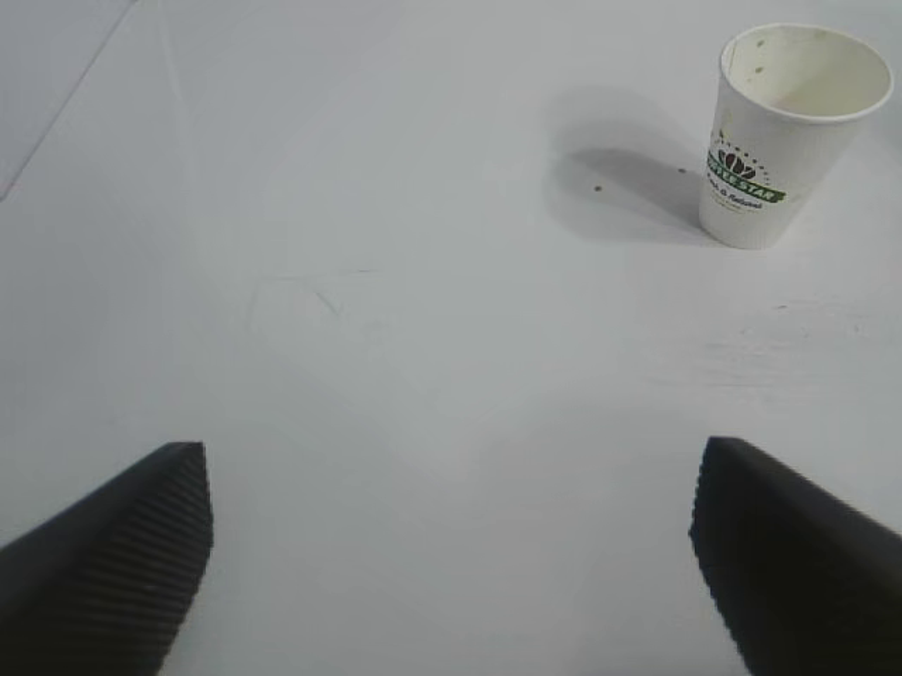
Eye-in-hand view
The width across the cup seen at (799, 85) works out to 7.4 cm.
